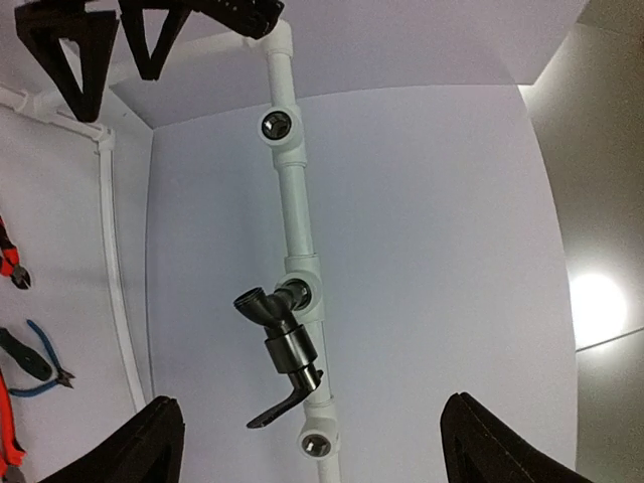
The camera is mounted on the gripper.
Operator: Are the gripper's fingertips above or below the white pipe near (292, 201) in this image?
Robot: Below.
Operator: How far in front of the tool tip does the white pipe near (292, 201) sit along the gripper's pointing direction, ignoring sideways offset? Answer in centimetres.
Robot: 26.0 centimetres.
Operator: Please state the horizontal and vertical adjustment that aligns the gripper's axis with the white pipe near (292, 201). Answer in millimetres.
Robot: Left: 18 millimetres, down: 27 millimetres.
